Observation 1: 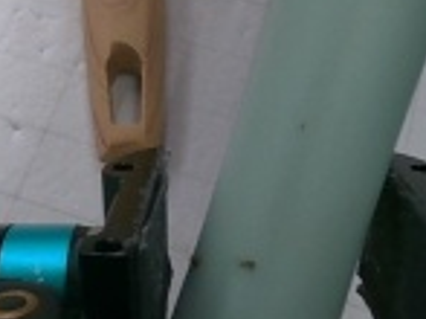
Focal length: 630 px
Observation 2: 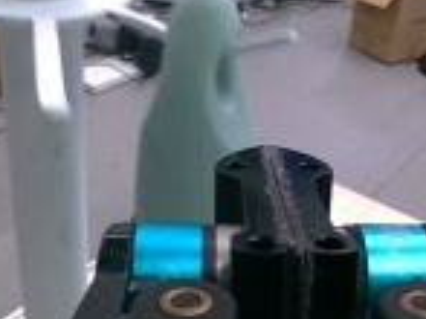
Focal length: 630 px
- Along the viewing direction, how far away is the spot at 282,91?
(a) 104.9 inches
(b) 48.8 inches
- (a)
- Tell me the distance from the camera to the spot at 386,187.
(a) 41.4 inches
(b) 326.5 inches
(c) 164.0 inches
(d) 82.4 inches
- (d)
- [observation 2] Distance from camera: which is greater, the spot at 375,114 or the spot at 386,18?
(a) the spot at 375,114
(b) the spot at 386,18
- (b)
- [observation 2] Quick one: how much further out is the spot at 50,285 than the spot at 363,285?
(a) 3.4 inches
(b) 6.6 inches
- (a)
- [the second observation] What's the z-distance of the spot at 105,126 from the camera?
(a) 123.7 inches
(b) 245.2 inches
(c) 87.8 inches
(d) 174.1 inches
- (c)
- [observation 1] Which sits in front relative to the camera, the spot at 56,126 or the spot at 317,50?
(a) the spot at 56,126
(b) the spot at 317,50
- (b)
